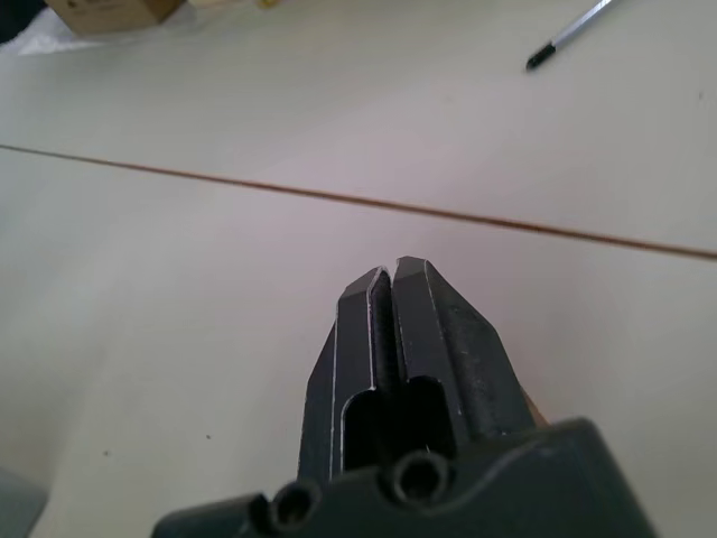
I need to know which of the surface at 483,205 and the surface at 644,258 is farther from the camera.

The surface at 483,205

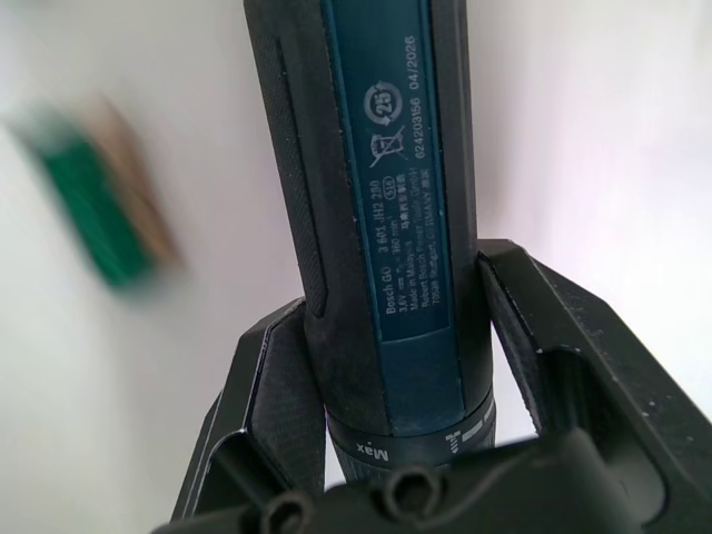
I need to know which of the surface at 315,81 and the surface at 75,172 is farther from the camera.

The surface at 75,172

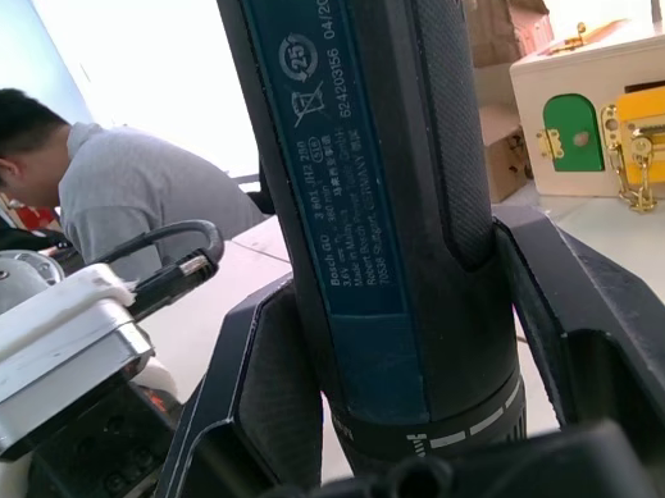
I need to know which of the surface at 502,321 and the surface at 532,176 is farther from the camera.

The surface at 532,176

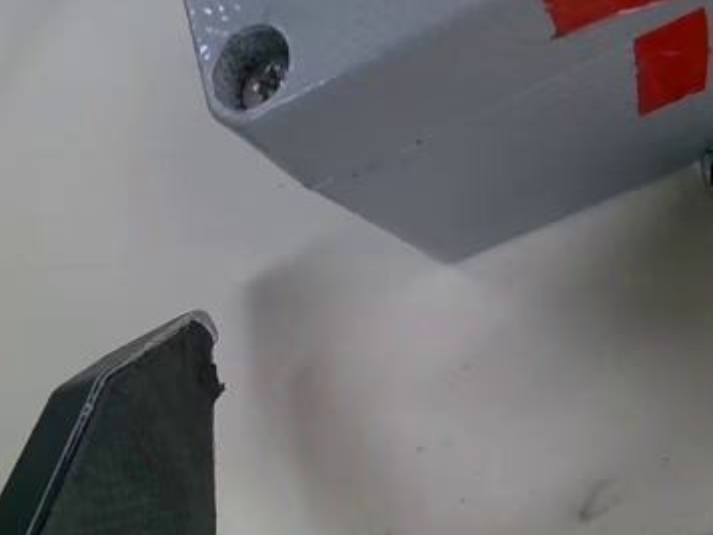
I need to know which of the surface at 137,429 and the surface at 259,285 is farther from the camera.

The surface at 259,285

